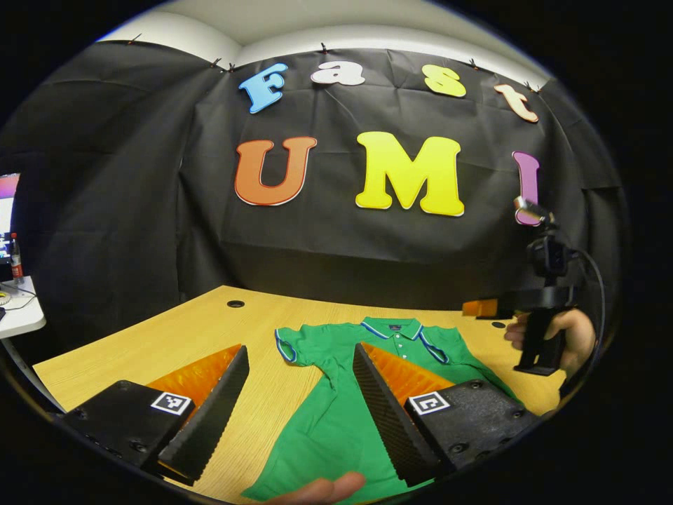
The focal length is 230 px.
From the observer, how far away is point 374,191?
0.639m

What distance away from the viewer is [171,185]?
630 millimetres

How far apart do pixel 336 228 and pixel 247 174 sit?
38.1 centimetres

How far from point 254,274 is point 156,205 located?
46.4 centimetres

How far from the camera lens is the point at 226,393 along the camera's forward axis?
0.080 m

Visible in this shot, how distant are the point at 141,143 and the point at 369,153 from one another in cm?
79.8

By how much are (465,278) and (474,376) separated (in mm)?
393

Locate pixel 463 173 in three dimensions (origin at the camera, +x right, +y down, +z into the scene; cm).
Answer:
(41.1, -28.0, 59.0)

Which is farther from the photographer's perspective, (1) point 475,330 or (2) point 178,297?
(2) point 178,297

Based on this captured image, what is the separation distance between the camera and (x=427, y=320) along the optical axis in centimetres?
55.9

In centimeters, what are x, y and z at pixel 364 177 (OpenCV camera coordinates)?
(8.9, -25.6, 64.4)

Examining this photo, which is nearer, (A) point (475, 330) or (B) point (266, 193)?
(A) point (475, 330)

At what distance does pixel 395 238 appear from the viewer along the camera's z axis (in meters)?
0.626

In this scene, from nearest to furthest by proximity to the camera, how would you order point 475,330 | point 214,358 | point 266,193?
point 214,358 < point 475,330 < point 266,193

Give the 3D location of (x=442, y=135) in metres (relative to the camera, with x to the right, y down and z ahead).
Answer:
(0.376, -0.443, 0.602)

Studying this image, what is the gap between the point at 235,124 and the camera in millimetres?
695

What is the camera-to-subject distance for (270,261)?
67.5 cm

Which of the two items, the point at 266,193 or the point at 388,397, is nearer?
the point at 388,397

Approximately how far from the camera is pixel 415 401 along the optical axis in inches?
2.59

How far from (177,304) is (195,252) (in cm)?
25.3

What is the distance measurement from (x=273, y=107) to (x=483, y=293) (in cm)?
108.1

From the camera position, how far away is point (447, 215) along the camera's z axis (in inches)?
23.80

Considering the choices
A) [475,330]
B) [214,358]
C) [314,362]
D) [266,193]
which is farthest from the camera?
[266,193]
